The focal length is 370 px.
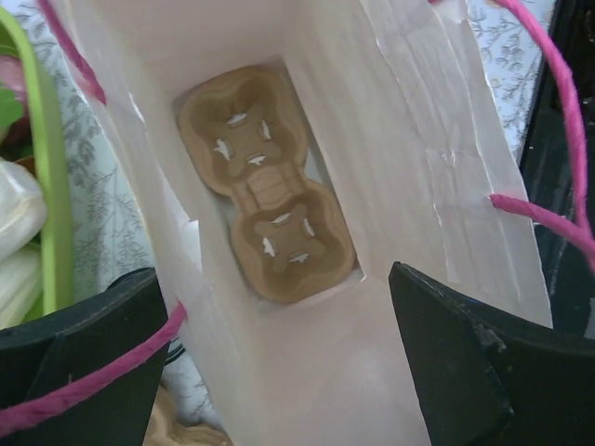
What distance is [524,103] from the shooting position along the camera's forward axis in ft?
1.282

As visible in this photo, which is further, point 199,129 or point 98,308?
point 199,129

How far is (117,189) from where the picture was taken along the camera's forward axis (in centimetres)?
36.5

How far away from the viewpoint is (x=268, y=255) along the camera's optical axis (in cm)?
32.6

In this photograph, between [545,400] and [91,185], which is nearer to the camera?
[545,400]

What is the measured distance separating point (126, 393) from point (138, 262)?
292mm

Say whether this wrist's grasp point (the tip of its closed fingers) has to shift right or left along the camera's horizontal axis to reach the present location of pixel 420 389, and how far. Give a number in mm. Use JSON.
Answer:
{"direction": "right", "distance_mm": 44}

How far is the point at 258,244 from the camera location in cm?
32.2

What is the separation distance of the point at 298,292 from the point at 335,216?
2.98 inches

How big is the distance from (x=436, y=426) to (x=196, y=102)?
27.7 centimetres

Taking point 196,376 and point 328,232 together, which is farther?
point 196,376

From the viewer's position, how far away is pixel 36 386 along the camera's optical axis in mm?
65

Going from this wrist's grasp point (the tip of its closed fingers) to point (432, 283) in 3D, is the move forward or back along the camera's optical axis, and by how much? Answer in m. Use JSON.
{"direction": "back", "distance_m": 0.034}

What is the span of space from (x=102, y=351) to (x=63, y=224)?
0.941ft

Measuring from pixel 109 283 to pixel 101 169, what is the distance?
11.6 cm

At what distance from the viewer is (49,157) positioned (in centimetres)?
29.1

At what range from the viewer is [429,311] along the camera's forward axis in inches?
4.34

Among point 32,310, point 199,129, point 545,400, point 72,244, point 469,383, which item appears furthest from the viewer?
point 72,244

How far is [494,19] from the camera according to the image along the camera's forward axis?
382mm

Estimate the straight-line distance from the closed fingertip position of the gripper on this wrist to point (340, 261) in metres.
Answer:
0.180

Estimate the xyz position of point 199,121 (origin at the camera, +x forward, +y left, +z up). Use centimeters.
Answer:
(30.4, 7.6, 8.8)

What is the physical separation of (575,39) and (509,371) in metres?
0.466

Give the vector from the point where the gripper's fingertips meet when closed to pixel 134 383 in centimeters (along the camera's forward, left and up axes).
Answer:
(-4.3, 4.4, -2.8)

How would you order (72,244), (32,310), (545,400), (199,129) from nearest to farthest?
(545,400)
(199,129)
(32,310)
(72,244)

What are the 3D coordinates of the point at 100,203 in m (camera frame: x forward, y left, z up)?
(0.365, 0.191, 0.024)

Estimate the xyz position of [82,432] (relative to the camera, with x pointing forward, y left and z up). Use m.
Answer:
(0.080, 0.046, -0.046)

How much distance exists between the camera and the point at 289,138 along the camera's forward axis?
31.0 cm
